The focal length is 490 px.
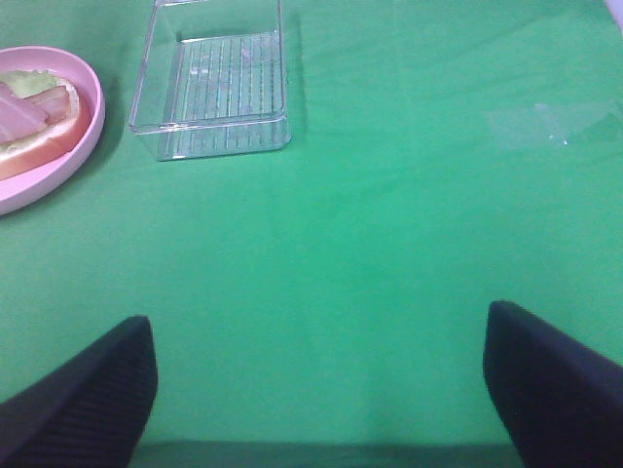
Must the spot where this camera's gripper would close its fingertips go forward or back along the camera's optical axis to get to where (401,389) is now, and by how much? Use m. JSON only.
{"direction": "forward", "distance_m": 0.196}

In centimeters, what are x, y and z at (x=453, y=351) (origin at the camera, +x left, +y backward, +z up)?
(-9.5, -32.7, -9.1)

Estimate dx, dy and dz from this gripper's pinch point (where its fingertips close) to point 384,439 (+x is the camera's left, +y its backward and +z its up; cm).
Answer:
(-4.5, -18.1, -10.6)

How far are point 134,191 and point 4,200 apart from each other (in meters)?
0.10

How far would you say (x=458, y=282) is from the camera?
0.35m

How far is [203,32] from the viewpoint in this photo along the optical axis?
0.54 m

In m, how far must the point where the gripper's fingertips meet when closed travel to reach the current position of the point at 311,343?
0.22

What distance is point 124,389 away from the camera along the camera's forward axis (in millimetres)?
102

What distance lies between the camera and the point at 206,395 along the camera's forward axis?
0.33 metres

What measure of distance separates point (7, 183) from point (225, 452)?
0.31 metres

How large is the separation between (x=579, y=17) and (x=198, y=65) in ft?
1.31

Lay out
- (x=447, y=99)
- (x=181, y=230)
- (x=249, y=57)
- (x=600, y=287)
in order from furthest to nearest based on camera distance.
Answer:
(x=249, y=57)
(x=447, y=99)
(x=181, y=230)
(x=600, y=287)

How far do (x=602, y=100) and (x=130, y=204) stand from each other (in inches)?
16.77

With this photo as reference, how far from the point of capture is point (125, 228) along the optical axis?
40.4 cm

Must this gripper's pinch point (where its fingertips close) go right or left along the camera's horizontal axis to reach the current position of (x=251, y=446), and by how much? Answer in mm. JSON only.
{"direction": "left", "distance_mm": 38}

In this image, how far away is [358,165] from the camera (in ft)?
1.38

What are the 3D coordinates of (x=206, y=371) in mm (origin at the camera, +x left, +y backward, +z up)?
(71, -333, -106)

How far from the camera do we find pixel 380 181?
41.0 cm

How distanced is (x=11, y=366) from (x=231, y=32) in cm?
38.6

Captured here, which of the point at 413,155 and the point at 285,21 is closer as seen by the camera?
the point at 413,155

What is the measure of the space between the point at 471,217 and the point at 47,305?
0.33 meters

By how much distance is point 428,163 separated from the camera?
0.42 meters

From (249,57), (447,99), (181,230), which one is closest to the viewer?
(181,230)

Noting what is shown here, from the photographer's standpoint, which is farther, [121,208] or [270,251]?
[121,208]

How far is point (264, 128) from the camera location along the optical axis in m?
0.42

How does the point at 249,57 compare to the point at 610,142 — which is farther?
the point at 249,57

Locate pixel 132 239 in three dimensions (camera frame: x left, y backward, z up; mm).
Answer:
(145, -397, -19)
